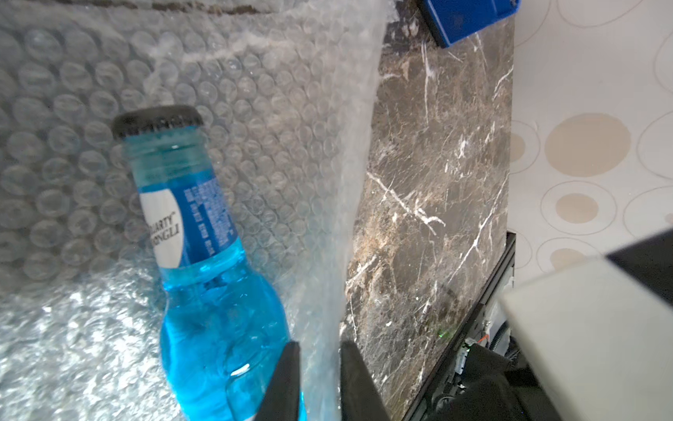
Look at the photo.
[request] Compute the depth of pixel [203, 373] in camera coordinates. In mm, please.
[reply] Around 93 mm.
[request] Let me know whether pixel [112, 382] is farther from the camera than 200 mm. True or false?
[reply] false
[request] Could you figure out which of pixel [416, 64] and pixel [253, 370] is farther away?
[reply] Pixel [416, 64] is further away.
[request] Distance of pixel [332, 265] from the lens, in mm?
[reply] 204 mm from the camera.
[request] As seen in the photo, which lies farther from the camera: pixel [258, 249] or pixel [554, 187]?
[reply] It's pixel [554, 187].
